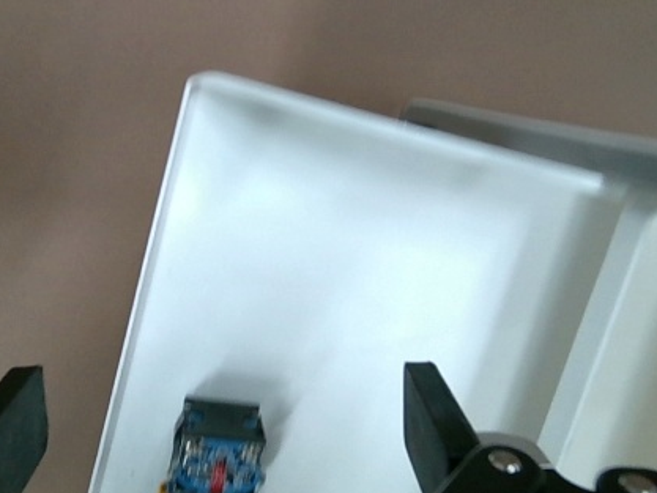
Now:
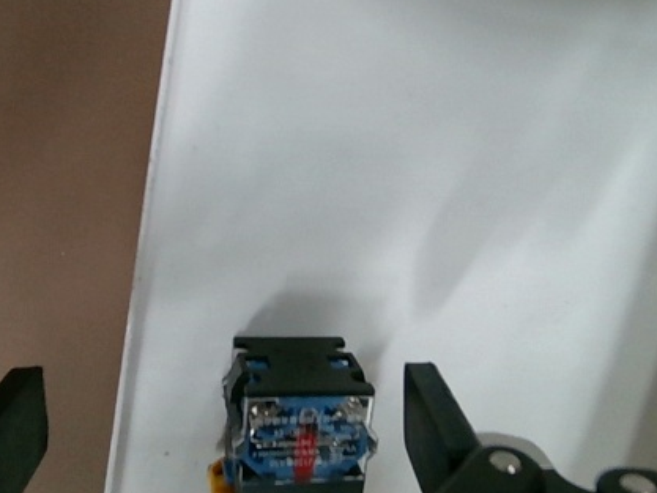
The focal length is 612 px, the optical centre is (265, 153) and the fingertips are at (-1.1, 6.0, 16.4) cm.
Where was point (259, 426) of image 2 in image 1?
[190, 455]
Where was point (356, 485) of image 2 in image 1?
out of view
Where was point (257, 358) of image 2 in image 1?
[197, 411]
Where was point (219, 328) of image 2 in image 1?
[176, 389]
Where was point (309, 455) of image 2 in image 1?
[220, 479]
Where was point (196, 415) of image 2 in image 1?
[154, 448]
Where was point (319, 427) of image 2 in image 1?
[228, 460]
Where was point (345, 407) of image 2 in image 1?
[248, 448]
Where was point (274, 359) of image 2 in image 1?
[207, 413]
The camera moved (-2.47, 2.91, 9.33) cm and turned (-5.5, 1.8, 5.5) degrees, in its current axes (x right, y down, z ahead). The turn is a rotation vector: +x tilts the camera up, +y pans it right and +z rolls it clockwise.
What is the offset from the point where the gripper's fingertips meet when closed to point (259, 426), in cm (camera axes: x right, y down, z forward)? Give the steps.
In image 1: (190, 455)
Lens distortion: small
With the camera's turn undone = (190, 455) rotated by (5.5, -1.8, -5.5) degrees = (199, 392)
Parallax in x = 199 - 259 = -60 px
Pixels from centre = 199 - 265 = -66 px
Depth = (focal length * move right - pixels from centre * move ahead) / parallax = (612 * (-2.47) - (-66) * 9.33) / (-60) = (-1511.64 - (-615.78)) / (-60) = -895.86 / (-60) = 14.9 cm
Right of the camera = (x - centre x) * depth / focal length = (259 - 265) * 14.9 / 612 = -0.1 cm
Down from the camera = (y - centre y) * depth / focal length = (426 - 153) * 14.9 / 612 = 6.6 cm
Offset = (right, down, depth) - fingertips = (-0.1, 6.6, 14.9) - (-1.1, 6.0, 16.4) = (1.0, 0.6, -1.5) cm
Is that point where the fingertips would close? yes
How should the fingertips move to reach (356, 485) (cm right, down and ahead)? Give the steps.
In image 1: out of view, so can't triangulate
Depth by eye ≈ 15.4 cm
Right of the camera = (x - centre x) * depth / focal length = (356 - 265) * 15.4 / 612 = 2.3 cm
Down from the camera = (y - centre y) * depth / focal length = (485 - 153) * 15.4 / 612 = 8.4 cm
Offset = (right, down, depth) - fingertips = (2.3, 8.4, 15.4) - (-1.1, 6.0, 16.4) = (3.4, 2.4, -1.0) cm
Is that point where the fingertips would close? no
